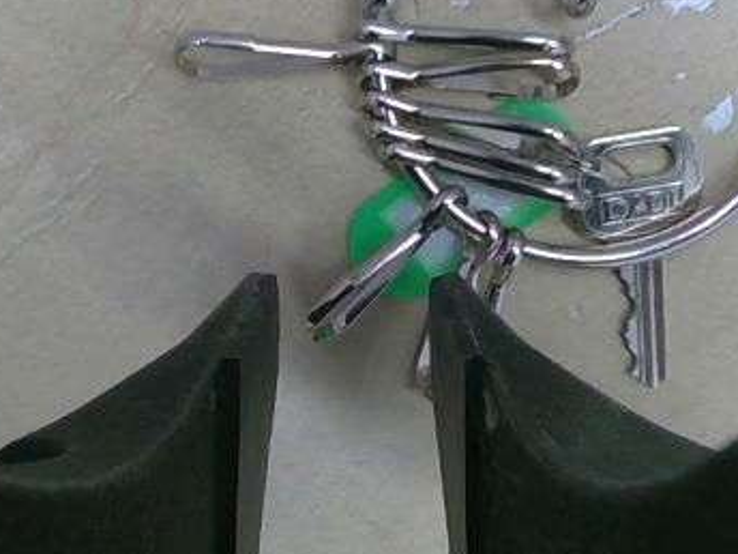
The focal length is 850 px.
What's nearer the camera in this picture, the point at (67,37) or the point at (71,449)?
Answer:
point at (71,449)
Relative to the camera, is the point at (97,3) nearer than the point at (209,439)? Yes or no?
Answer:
no
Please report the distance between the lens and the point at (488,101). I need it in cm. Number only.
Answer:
15.3
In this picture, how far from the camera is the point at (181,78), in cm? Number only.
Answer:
15.2
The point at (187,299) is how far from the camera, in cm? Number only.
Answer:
16.6
